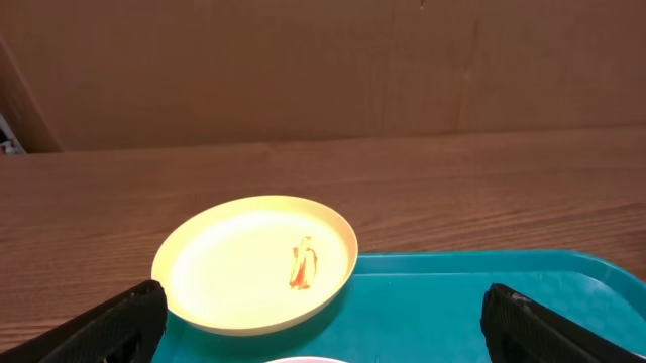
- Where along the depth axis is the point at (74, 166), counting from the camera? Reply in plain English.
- Close to 0.542 m.
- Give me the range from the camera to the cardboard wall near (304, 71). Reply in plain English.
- Estimated at 0.558 m.
